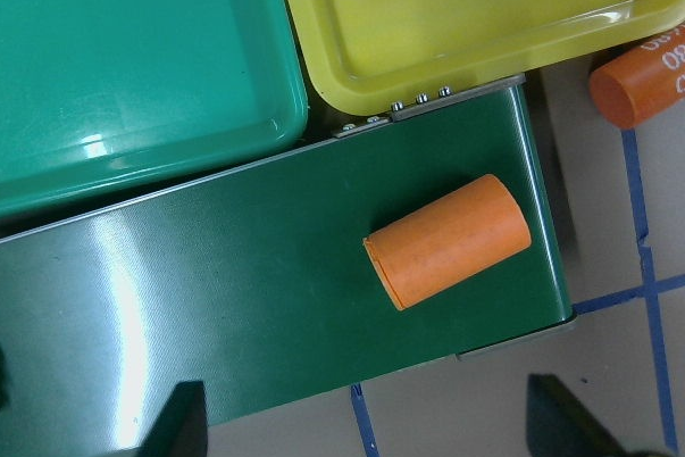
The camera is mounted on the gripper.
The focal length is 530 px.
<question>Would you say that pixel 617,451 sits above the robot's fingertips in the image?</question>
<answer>Nope.</answer>
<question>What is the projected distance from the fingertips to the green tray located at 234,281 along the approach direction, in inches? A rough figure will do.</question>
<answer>I'd say 6 in.</answer>
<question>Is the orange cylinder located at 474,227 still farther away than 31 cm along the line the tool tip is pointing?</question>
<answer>Nope.</answer>
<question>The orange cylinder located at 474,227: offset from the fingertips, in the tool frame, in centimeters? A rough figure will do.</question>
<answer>You'd move 7 cm to the right, 3 cm up and 13 cm forward.</answer>
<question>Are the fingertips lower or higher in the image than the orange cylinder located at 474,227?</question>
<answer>The fingertips are lower in the image.</answer>
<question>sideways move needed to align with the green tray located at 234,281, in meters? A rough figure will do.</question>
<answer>Just about 0.07 m to the left.</answer>
